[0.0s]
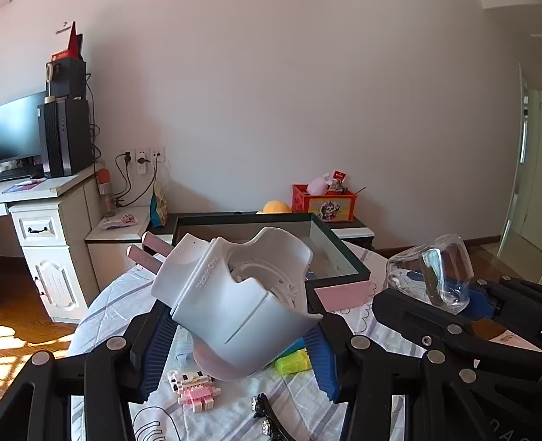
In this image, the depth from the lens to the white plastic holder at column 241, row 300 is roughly 0.08 metres.
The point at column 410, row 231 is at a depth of 1.95 metres.
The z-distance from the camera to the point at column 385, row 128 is 1.60 metres.
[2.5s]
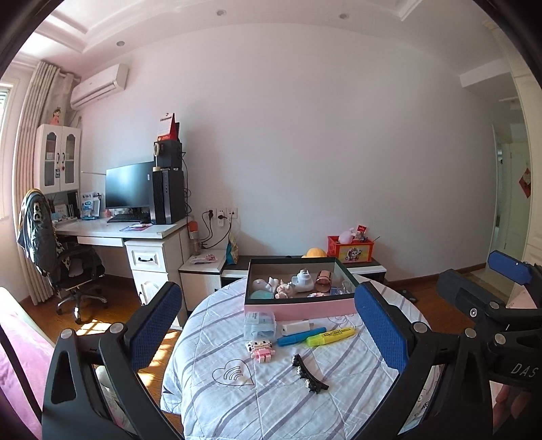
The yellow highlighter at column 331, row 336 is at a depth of 0.35 metres.
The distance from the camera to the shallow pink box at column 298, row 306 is 0.42 metres.
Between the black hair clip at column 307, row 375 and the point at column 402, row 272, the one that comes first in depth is the black hair clip at column 307, row 375.
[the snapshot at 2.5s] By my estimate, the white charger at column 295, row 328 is 0.36 metres from the camera.
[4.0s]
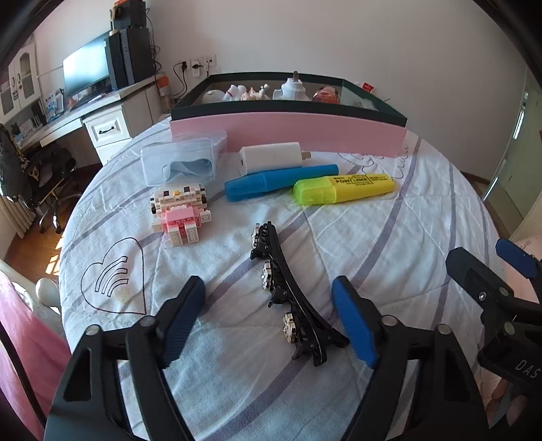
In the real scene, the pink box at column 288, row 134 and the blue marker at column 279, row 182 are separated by 0.08 metres, point to point.
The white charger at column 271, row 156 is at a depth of 0.16 metres.
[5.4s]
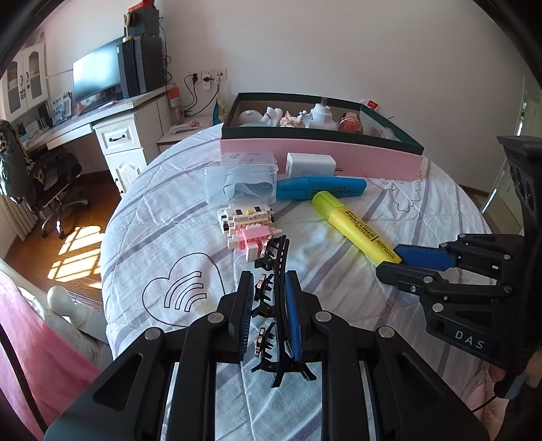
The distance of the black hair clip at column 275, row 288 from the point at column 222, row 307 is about 0.03 metres.
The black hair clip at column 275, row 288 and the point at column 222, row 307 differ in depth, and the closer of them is the point at column 222, row 307.
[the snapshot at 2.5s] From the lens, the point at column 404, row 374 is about 0.04 metres away.
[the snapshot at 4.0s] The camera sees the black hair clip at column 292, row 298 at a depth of 0.10 metres.
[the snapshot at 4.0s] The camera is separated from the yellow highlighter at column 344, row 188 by 0.16 metres.
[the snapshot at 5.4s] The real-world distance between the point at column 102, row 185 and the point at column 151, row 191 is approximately 1.86 metres.
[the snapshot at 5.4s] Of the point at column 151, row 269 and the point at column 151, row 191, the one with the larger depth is the point at column 151, row 191.
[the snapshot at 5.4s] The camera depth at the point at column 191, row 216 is 0.19 metres.
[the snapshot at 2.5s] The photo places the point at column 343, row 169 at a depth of 1.57 metres.
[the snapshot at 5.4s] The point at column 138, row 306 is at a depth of 0.12 metres.
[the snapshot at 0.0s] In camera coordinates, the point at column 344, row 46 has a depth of 1.36 metres.
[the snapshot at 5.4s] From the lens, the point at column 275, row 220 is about 0.19 metres away.
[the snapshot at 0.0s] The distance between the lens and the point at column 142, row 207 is 1.36 metres.
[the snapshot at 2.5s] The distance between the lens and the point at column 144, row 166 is 1.40 metres.
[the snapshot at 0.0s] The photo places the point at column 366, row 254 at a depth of 0.52 metres.
